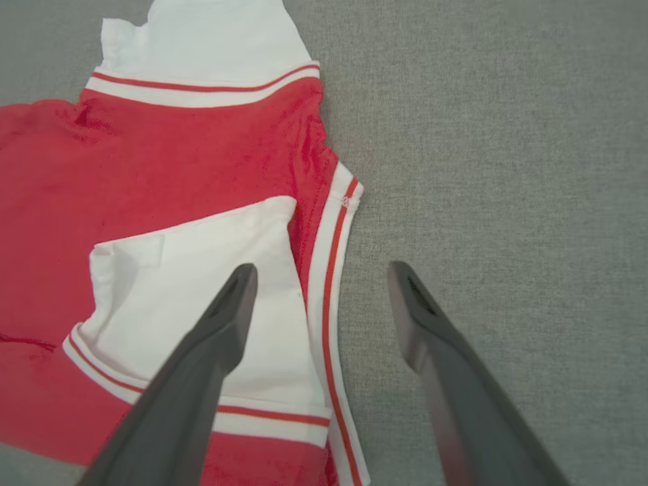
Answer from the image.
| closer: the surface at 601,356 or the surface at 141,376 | the surface at 601,356 |
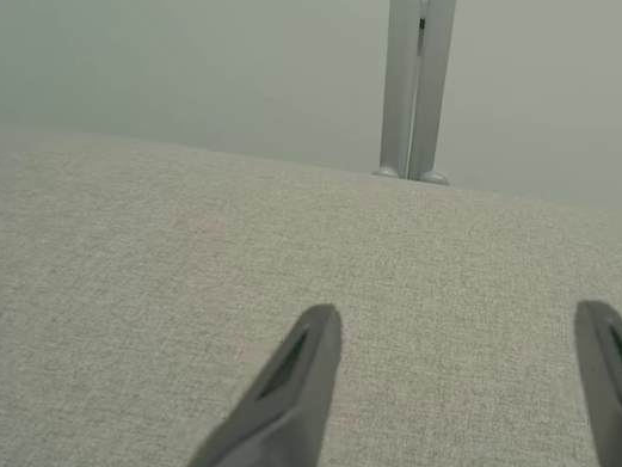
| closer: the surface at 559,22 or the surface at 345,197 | the surface at 345,197 |
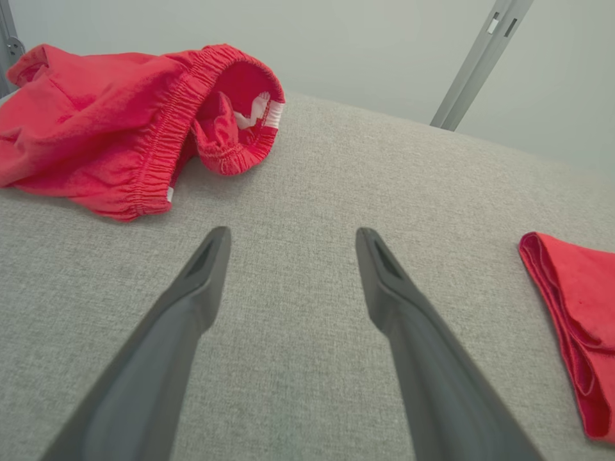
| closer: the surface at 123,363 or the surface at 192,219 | the surface at 123,363 |
